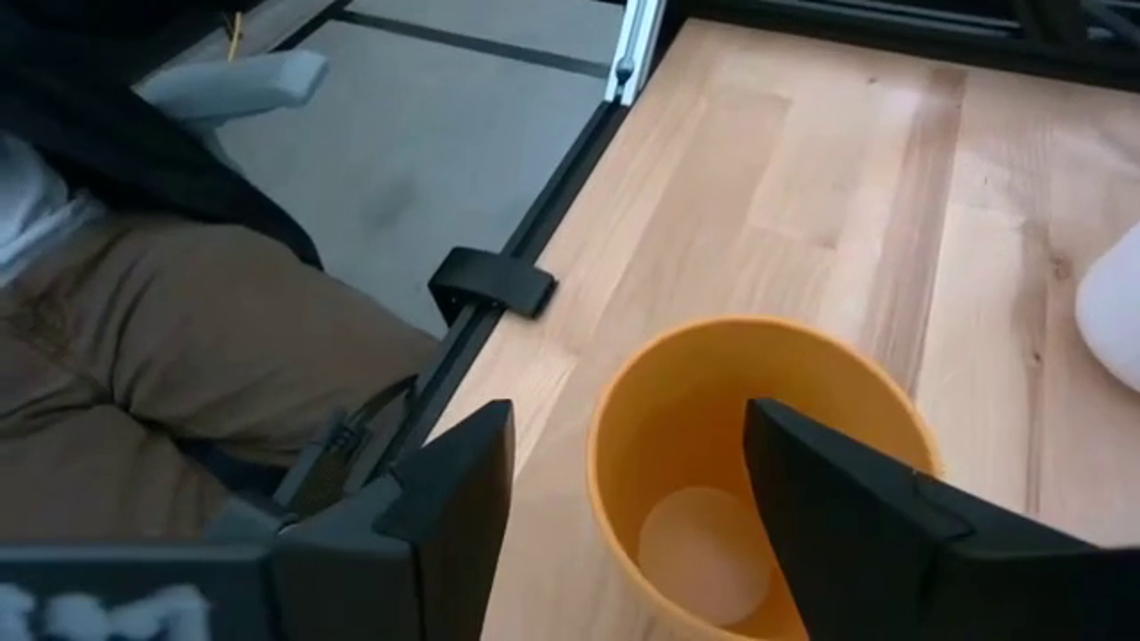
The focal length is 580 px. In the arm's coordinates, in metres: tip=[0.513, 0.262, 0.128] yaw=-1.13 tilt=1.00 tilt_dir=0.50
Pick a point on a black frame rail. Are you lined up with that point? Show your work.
Black frame rail: at (556, 200)
Spot straight below the gripper: (635, 565)
Offset right in the image ≈ -0.032 m
Offset up in the image ≈ 0.193 m
Image right, in the arm's axes = (cos(yaw), sin(yaw)) = (cos(-1.13), sin(-1.13)) = (0.427, -0.904)
Image up, in the arm's axes = (-sin(yaw), cos(yaw)) = (0.904, 0.427)
Move = offset right × image right + offset up × image up = -0.032 × (0.427, -0.904) + 0.193 × (0.904, 0.427) = (0.161, 0.111) m
New position = tip + move = (0.513, 0.262) + (0.161, 0.111) = (0.674, 0.373) m
Length of the move = √(0.161² + 0.111²) = 0.196 m
Lined up (within 0.02 m)? 0.196 ≥ 0.02, so no
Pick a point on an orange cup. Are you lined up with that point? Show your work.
Orange cup: at (677, 437)
Spot straight below the gripper: (635, 565)
Offset right in the image ≈ 0.016 m
Offset up in the image ≈ 0.033 m
Image right, in the arm's axes = (cos(yaw), sin(yaw)) = (cos(-1.13), sin(-1.13)) = (0.427, -0.904)
Image up, in the arm's axes = (-sin(yaw), cos(yaw)) = (0.904, 0.427)
Move = offset right × image right + offset up × image up = 0.016 × (0.427, -0.904) + 0.033 × (0.904, 0.427) = (0.037, 0.000) m
New position = tip + move = (0.513, 0.262) + (0.037, 0.000) = (0.550, 0.262) m
Length of the move = √(0.037² + 0.000²) = 0.037 m
Lined up (within 0.02 m)? 0.037 ≥ 0.02, so no
